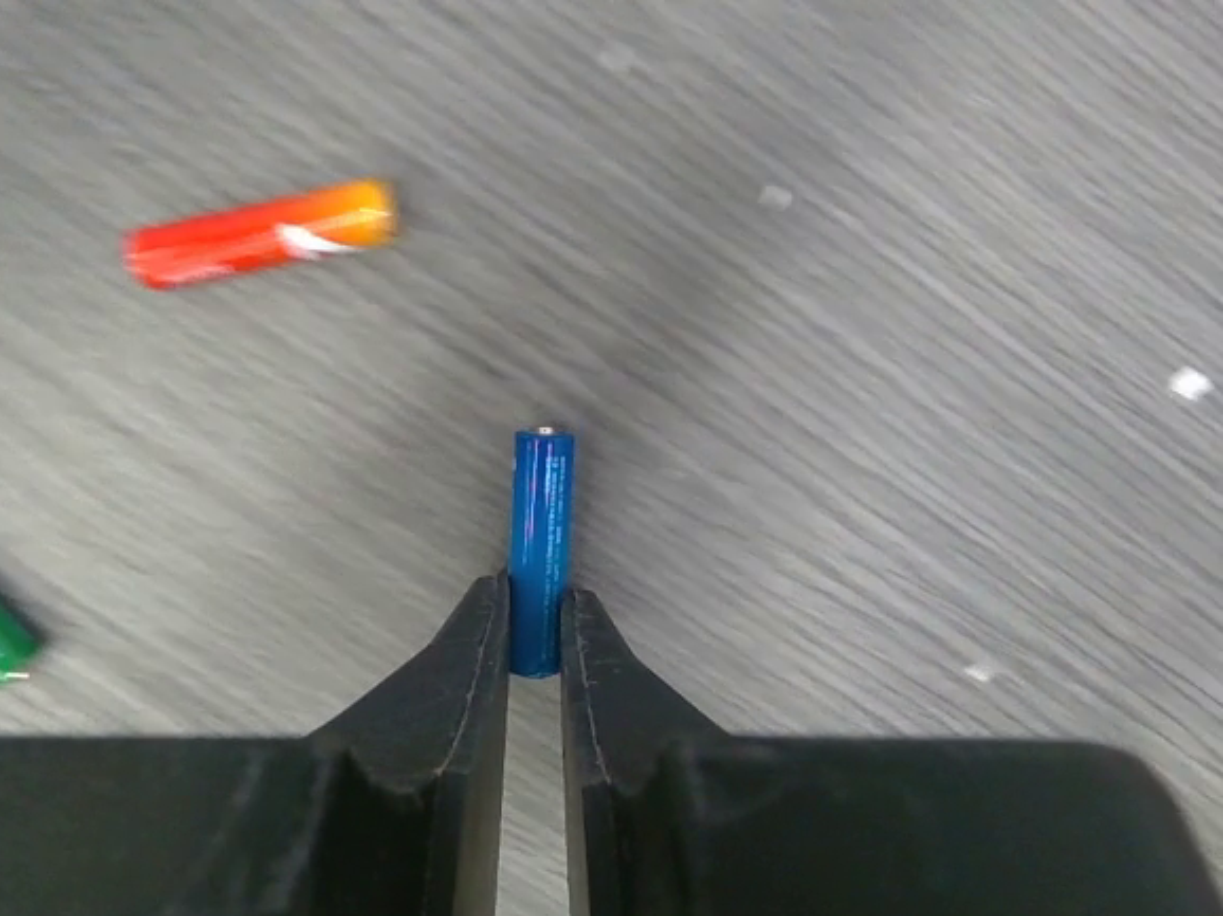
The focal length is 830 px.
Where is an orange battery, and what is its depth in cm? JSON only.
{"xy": [350, 216], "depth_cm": 12.9}
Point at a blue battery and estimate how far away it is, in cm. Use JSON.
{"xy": [542, 449], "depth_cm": 13.8}
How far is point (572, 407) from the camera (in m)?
0.14
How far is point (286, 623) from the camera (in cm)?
15.3
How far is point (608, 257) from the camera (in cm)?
14.0
